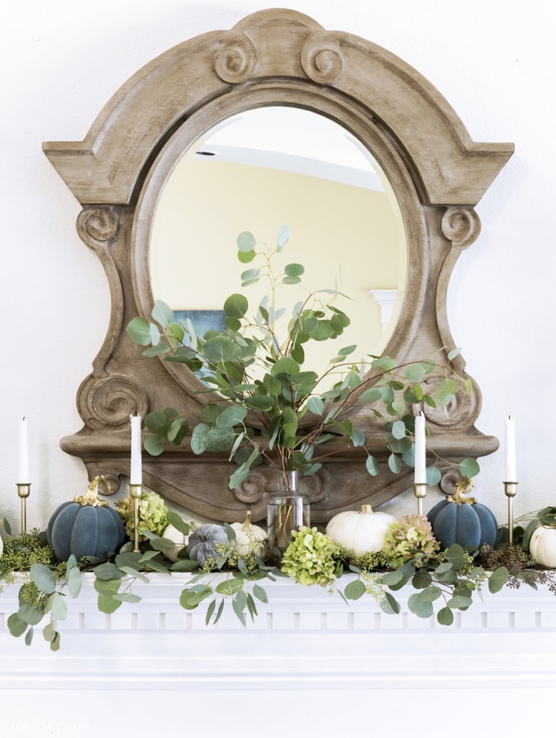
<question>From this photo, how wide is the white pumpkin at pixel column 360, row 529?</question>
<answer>0.4 ft.</answer>
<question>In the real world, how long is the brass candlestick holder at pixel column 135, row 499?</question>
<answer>0.5 ft.</answer>
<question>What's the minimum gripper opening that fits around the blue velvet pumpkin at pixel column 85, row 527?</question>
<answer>0.5 ft.</answer>
